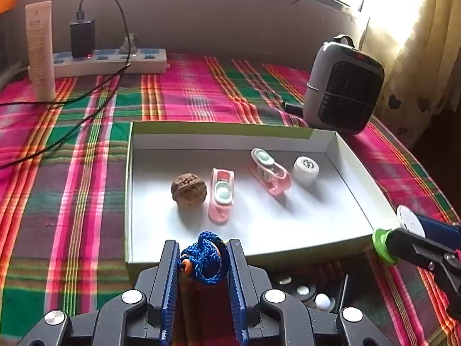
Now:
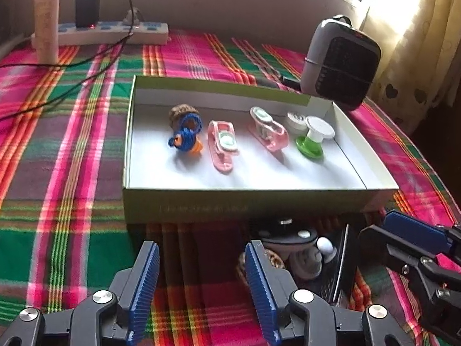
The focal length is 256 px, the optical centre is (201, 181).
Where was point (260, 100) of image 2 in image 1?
[262, 137]
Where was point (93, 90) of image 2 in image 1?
[92, 132]
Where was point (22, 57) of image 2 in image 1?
[19, 91]
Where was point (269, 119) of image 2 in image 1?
[271, 161]
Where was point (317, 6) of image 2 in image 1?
[317, 19]
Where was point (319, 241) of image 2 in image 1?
[318, 298]
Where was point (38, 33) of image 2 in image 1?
[32, 68]
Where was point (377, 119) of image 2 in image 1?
[381, 137]
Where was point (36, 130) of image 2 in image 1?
[37, 180]
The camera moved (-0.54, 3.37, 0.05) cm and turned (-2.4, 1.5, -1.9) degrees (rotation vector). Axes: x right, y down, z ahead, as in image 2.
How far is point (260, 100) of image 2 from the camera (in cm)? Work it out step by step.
Match in image 1: (262, 137)
Lens distortion: too large to triangulate
Depth: about 27.1 cm
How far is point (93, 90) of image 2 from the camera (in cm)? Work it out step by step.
Match in image 1: (92, 132)
Lens distortion: too large to triangulate
Depth: about 26.3 cm
